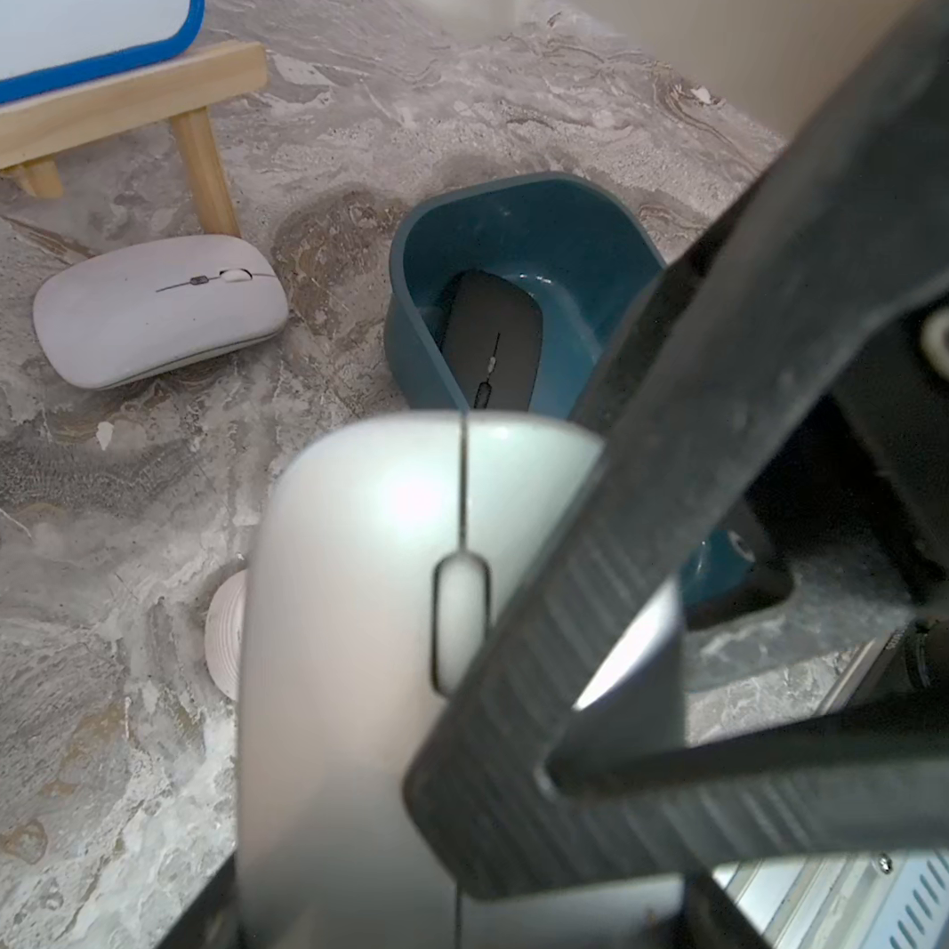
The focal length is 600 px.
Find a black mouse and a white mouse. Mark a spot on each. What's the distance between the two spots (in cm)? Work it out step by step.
Black mouse: at (491, 336), depth ≈ 32.7 cm
White mouse: at (164, 302), depth ≈ 26.6 cm
Offset in the image plane ≈ 14.9 cm
Depth offset = 32.7 - 26.6 = 6.1 cm
Straight-line distance = √(offset in the image plane² + depth offset²) = √(14.9² + 6.1²) = 16.1 cm
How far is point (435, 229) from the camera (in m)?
0.295
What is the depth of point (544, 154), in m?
0.419
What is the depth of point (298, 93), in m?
0.359
